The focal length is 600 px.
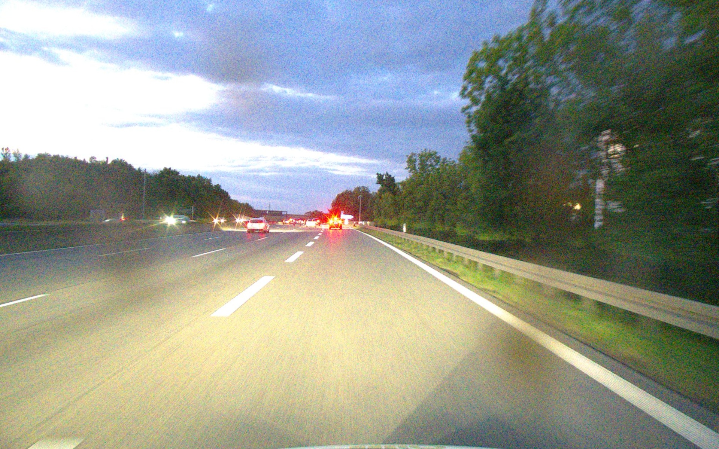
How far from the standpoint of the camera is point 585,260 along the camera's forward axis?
17.1m

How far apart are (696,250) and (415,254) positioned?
51.5 feet

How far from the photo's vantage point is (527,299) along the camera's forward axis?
11750 mm

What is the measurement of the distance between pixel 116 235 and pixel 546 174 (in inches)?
981

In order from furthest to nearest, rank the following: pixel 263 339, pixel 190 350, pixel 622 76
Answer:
pixel 622 76 > pixel 263 339 > pixel 190 350

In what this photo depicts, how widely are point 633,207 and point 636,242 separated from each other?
3.40 feet

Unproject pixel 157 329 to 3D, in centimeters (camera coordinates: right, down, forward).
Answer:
(-283, 142, 825)

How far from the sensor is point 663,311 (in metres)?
6.96

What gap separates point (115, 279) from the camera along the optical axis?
48.8 feet

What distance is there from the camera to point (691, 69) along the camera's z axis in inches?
453

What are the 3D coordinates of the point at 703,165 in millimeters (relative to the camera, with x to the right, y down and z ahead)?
(7610, -1179, 13591)

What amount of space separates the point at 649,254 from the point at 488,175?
41.3ft

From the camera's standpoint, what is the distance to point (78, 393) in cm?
526

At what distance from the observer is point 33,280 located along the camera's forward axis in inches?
570

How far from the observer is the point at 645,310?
7.39 metres

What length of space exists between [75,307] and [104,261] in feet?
37.7

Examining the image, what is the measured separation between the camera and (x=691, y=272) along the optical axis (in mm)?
11446

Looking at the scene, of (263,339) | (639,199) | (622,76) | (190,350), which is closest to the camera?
(190,350)

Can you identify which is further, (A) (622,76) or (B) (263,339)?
(A) (622,76)

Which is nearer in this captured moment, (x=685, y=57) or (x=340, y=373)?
(x=340, y=373)

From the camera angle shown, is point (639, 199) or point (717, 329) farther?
point (639, 199)

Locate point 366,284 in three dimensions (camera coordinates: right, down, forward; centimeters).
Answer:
(2, 143, 1437)

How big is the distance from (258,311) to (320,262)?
11151mm
